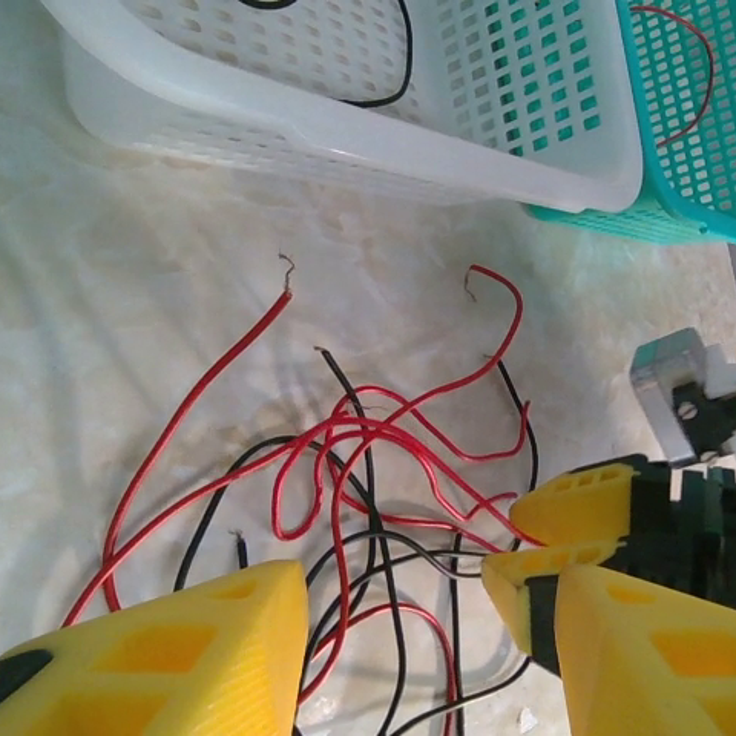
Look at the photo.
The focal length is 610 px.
| fingertips to the white basket at (x=227, y=83) | 12.6 cm |
